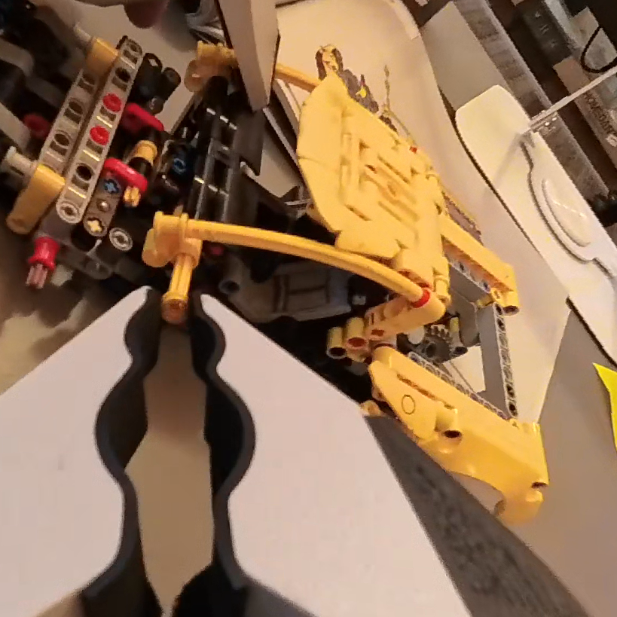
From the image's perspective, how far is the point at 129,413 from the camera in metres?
0.10

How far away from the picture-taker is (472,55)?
1.899 feet

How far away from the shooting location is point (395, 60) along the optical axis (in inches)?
15.41

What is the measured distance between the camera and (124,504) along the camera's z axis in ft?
0.24

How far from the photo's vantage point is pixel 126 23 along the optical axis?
0.840 ft

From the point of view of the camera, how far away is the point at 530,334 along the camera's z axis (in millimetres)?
406
